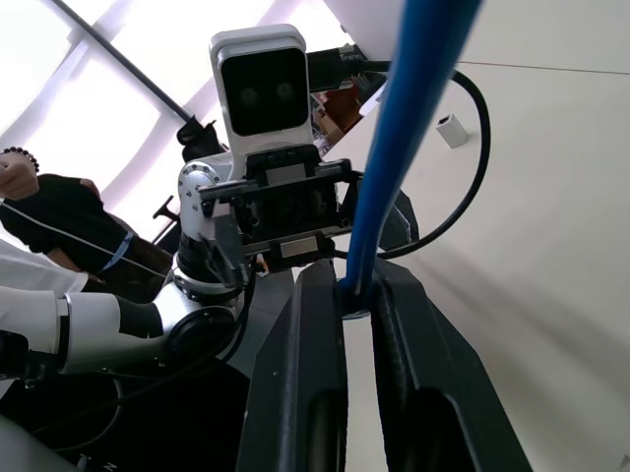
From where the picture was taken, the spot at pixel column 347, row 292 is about 0.085 meters away.
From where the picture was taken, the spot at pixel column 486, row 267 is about 0.307 meters away.
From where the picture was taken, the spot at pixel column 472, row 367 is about 0.062 meters away.
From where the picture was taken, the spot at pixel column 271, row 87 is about 0.186 meters away.
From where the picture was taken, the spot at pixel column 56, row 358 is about 0.305 meters away.
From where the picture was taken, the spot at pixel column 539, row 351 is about 0.240 meters away.
